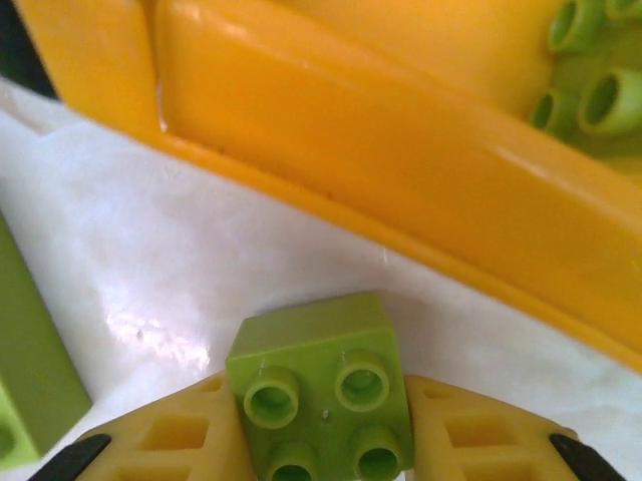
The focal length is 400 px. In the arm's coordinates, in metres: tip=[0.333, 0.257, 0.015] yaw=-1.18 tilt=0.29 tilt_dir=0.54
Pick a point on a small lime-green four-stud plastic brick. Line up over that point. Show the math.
Small lime-green four-stud plastic brick: at (318, 381)
Where the gripper would land: (323, 393)
Offset right in the image ≈ 0.000 m
Offset up in the image ≈ 0.012 m
Image right, in the arm's axes = (cos(yaw), sin(yaw)) = (cos(-1.18), sin(-1.18)) = (0.381, -0.925)
Image up, in the arm's axes = (-sin(yaw), cos(yaw)) = (0.925, 0.381)
Move = offset right * image right + offset up * image up = 0.000 * (0.381, -0.925) + 0.012 * (0.925, 0.381) = (0.011, 0.005) m
New position = tip + move = (0.333, 0.257) + (0.011, 0.005) = (0.344, 0.262) m
Length of the move = sqrt(0.011^2 + 0.005^2) = 0.012 m
Lined up already (within 0.02 m)? 0.012 < 0.02, so yes
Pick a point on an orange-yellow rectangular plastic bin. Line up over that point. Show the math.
Orange-yellow rectangular plastic bin: at (381, 170)
Where the gripper would land: (323, 393)
Offset right in the image ≈ 0.008 m
Offset up in the image ≈ 0.052 m
Image right, in the arm's axes = (cos(yaw), sin(yaw)) = (cos(-1.18), sin(-1.18)) = (0.381, -0.925)
Image up, in the arm's axes = (-sin(yaw), cos(yaw)) = (0.925, 0.381)
Move = offset right * image right + offset up * image up = 0.008 * (0.381, -0.925) + 0.052 * (0.925, 0.381) = (0.051, 0.012) m
New position = tip + move = (0.333, 0.257) + (0.051, 0.012) = (0.384, 0.269) m
Length of the move = sqrt(0.051^2 + 0.012^2) = 0.052 m
Lined up already (within 0.02 m)? 0.052 >= 0.02, so no
